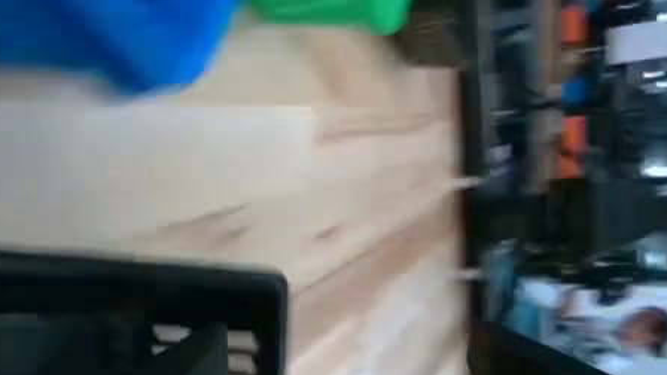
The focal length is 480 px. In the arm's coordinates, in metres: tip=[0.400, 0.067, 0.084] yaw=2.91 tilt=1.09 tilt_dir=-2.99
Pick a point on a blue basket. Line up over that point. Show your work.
Blue basket: at (139, 34)
Where the gripper would land: (106, 321)
Gap right in the image: about -0.045 m, after correcting for the viewing angle (in raw pixels, the point is right of the landing spot)
Gap up in the image: about 0.057 m
Image right, in the arm's axes = (cos(yaw), sin(yaw)) = (cos(2.91), sin(2.91)) = (-0.973, 0.230)
Image up, in the arm's axes = (-sin(yaw), cos(yaw)) = (-0.230, -0.973)
Move = gap right * image right + gap up * image up = -0.045 * (-0.973, 0.230) + 0.057 * (-0.230, -0.973) = (0.031, -0.066) m
Target = tip + move = (0.400, 0.067) + (0.031, -0.066) = (0.431, 0.001) m
Distance to move = sqrt(0.031^2 + (-0.066)^2) = 0.073 m
Lined up before the move (within 0.02 m)? 0.073 >= 0.02, so no
